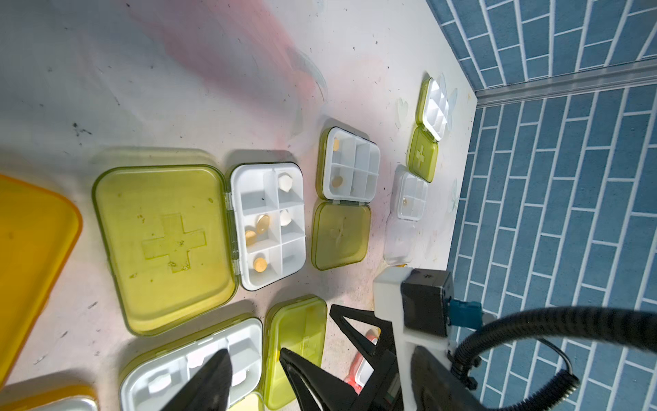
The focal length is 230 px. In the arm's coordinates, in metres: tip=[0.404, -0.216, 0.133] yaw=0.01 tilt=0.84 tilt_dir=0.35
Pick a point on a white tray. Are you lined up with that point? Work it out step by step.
White tray: at (258, 199)
Spot straight below the gripper: (210, 268)
Offset right in the image ≈ 0.035 m
Offset up in the image ≈ 0.047 m
Image right, in the arm's axes = (cos(yaw), sin(yaw)) = (cos(0.01), sin(0.01)) = (1.000, 0.010)
Image up, in the arm's axes = (-sin(yaw), cos(yaw)) = (-0.010, 1.000)
Move = offset right × image right + offset up × image up = 0.035 × (1.000, 0.010) + 0.047 × (-0.010, 1.000) = (0.035, 0.047) m
Target = tip + move = (0.404, -0.216) + (0.035, 0.047) = (0.439, -0.169) m
Length of the move = √(0.035² + 0.047²) = 0.059 m
Lined up (within 0.02 m)? 0.059 ≥ 0.02, so no
